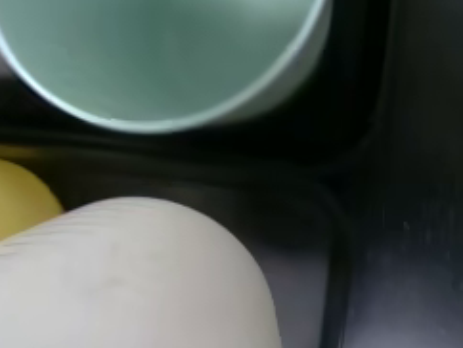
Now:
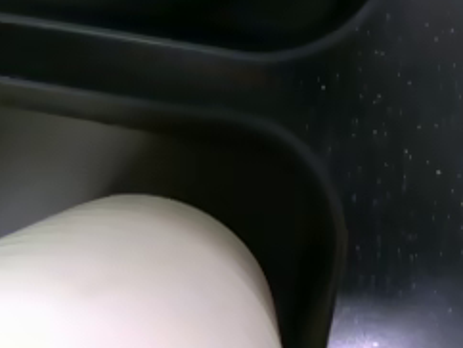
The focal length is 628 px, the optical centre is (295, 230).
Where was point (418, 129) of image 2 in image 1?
[413, 207]
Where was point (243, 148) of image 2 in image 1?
[297, 221]
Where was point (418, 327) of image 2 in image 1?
[419, 346]
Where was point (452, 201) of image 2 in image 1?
[439, 256]
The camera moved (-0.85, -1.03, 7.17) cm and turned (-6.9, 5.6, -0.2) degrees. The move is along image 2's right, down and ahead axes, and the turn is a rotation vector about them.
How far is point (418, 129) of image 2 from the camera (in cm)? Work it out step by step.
Match in image 1: (413, 207)
Lens distortion: small
Without the rotation = (413, 207) rotated by (6.9, -5.6, 0.2) degrees = (352, 132)
Parallax in x = 352 − 418 = -66 px
Pixels from centre = 352 − 295 = 57 px
Depth = (focal length × move right − pixels from centre × move ahead) ÷ parallax = (628 × (-0.85) − 57 × 7.17) ÷ (-66) = (-533.8 − 408.69) ÷ (-66) = -942.49 ÷ (-66) = 14.3 cm
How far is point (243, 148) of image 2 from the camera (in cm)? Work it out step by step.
Match in image 1: (297, 221)
Lens distortion: small
Without the rotation = (297, 221) rotated by (6.9, -5.6, 0.2) degrees = (235, 144)
Parallax in x = 235 − 243 = -8 px, too small to triangulate
Estimated depth ≈ 15.0 cm
